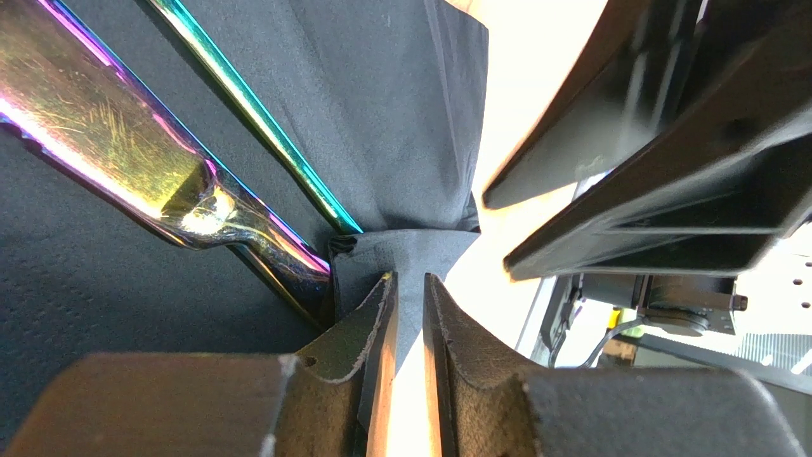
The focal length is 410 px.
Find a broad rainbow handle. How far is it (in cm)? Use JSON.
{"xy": [80, 105], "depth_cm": 7.1}
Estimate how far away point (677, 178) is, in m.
0.108
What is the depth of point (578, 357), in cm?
49.7
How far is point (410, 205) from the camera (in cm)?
16.3
